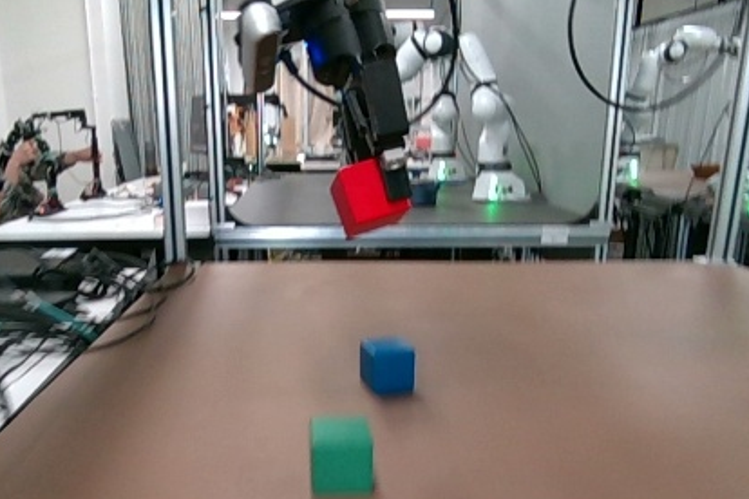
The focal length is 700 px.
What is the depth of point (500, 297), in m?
1.24
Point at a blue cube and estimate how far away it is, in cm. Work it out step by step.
Location: (386, 367)
Opposite edges: (360, 367), (415, 367)
Size in the image = 415 - 360 = 55 px
True size ≈ 6.3 cm
Distance from the camera = focal length × true size / size in the image = 700 × 6.3 / 55 = 80.2 cm
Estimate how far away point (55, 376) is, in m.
0.87
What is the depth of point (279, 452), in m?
0.66
